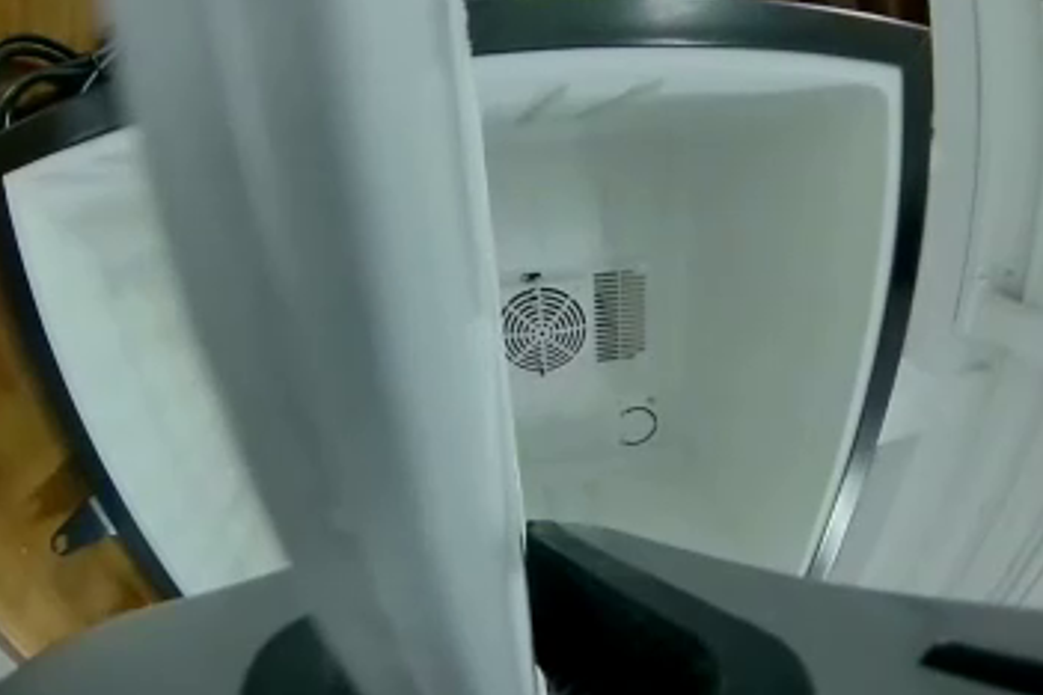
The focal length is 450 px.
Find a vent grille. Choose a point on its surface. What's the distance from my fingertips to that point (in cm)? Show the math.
Where the fingertips would meet: pixel (541, 524), depth ≈ 11.0 cm
Vent grille: pixel (616, 289), depth ≈ 38.8 cm
Ahead = object depth - fingertip depth = 38.8 - 11.0 = 27.8 cm
Right of the fingertips ≈ 8.5 cm
Down from the fingertips ≈ -7.9 cm
Distance = √(ahead² + right² + down²) = √(27.8² + 8.5² + (-7.9)²) = 30.1 cm
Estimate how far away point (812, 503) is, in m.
0.23
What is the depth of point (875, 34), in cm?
14.0
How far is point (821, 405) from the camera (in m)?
0.22
